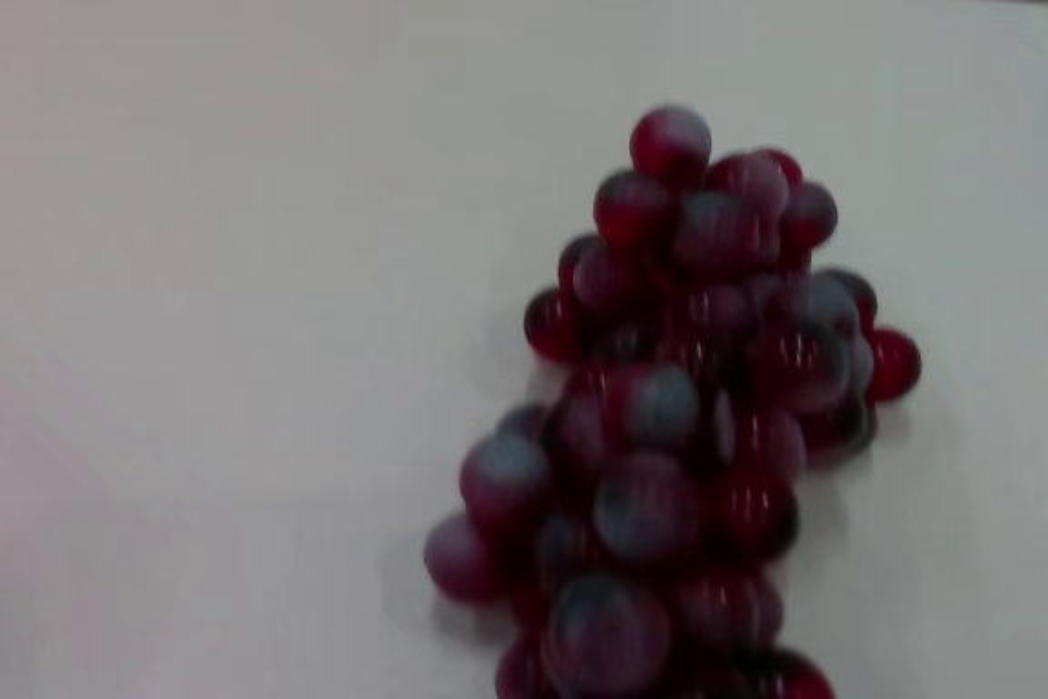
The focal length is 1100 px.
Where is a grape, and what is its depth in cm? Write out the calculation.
Location: (670, 139)
Opposite edges: (656, 177), (688, 112)
Size in the image = √((688 - 656)² + (177 - 112)²) = 72 px
Real size ≈ 1.9 cm
Depth = focal length × real size / size in the image = 1100 × 1.9 / 72 = 29.0 cm
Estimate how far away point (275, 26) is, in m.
0.462
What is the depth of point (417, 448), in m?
0.278
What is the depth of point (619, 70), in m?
0.437
